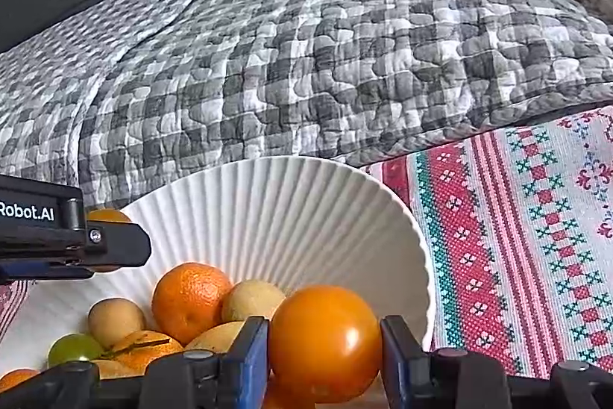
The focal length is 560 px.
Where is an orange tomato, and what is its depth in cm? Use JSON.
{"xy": [326, 339], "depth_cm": 12.6}
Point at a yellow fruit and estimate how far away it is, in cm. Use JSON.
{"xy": [114, 319], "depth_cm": 23.3}
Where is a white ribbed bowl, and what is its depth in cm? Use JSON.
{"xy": [292, 221], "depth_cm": 25.3}
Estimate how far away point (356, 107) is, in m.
0.306
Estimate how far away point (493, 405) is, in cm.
7.8
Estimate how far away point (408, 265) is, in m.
0.193
